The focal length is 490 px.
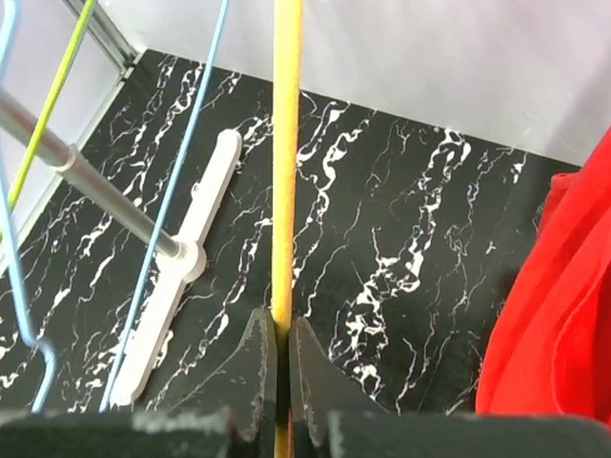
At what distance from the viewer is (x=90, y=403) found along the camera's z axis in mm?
580

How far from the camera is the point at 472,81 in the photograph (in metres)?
0.537

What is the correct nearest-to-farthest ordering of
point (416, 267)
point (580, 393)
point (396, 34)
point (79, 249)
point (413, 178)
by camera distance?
point (580, 393) → point (396, 34) → point (416, 267) → point (413, 178) → point (79, 249)

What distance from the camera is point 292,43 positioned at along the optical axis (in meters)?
0.105

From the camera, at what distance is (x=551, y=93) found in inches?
19.64

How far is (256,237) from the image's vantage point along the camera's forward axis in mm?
625

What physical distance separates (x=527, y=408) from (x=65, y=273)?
58.8cm

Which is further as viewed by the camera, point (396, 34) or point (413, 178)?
point (413, 178)

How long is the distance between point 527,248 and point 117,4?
649 mm

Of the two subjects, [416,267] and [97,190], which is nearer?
[97,190]

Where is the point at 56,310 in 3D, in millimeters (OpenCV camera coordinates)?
(-335, 110, 642)

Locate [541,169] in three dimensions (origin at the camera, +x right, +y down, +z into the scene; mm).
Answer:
(276, -69, 586)

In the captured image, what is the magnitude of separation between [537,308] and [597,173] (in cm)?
10.5

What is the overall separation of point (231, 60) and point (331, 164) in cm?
22.8

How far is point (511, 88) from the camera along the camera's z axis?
519mm

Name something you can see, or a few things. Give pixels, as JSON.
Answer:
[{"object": "thin yellow plastic hanger", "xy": [286, 144]}]

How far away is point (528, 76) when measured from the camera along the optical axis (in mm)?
494

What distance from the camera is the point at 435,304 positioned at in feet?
1.793
